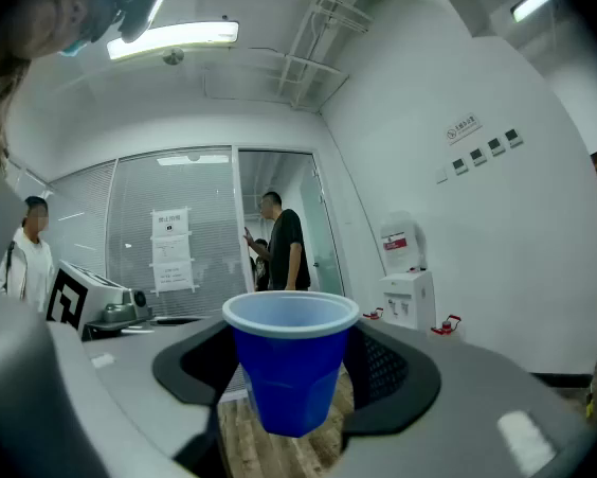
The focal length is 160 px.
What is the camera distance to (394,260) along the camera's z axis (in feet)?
3.44

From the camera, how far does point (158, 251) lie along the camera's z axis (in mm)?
987

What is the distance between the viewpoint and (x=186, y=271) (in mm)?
1050

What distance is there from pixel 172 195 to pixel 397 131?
1915mm

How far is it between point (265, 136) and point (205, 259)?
138.3 centimetres

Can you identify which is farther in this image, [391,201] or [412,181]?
[391,201]

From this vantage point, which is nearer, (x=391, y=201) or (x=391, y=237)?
(x=391, y=237)

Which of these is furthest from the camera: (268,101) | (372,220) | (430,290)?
(268,101)

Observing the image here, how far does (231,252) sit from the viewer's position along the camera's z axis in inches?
47.69

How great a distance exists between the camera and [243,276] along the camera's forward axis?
1214mm

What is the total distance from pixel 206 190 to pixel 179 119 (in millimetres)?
995

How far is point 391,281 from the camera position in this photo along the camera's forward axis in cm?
103.1

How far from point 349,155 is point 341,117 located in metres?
0.50

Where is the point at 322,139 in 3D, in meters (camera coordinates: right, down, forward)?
(0.303, -1.243, 1.808)

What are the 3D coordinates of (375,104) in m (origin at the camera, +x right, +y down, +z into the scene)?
(0.705, -1.222, 1.131)

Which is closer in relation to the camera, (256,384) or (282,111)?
(256,384)

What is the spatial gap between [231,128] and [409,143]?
1.66 metres

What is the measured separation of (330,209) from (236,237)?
3.193 ft

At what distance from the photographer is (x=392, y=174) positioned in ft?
3.87

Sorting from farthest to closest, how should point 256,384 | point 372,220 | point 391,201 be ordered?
point 372,220
point 391,201
point 256,384

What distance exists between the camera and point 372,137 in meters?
1.27

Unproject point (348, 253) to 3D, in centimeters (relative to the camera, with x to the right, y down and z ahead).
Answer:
(51.8, 15.1, 160.3)

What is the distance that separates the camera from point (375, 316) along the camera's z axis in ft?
4.12
